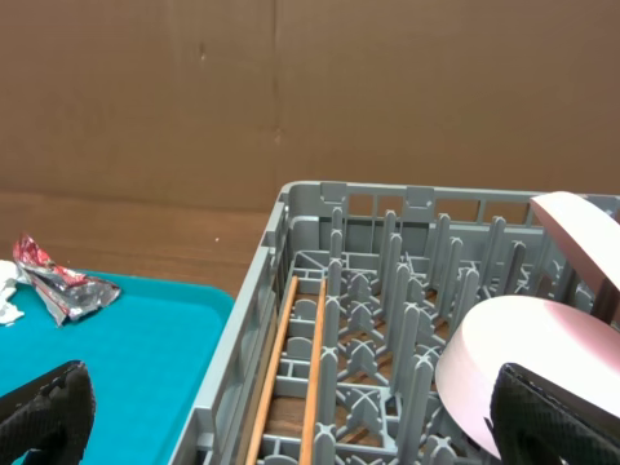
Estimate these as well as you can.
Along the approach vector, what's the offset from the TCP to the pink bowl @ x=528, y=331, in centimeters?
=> 13.3 centimeters.
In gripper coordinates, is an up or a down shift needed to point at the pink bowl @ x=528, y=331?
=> Down.
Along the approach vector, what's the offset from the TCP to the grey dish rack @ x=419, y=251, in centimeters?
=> 36.0 centimeters.
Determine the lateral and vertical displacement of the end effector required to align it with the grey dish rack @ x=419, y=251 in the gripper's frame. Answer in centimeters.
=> 14.6 centimeters to the right and 15.1 centimeters down.
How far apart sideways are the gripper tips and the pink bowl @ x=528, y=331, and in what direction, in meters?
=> 0.143 meters to the right.
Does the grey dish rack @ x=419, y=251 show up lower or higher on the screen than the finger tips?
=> Higher.
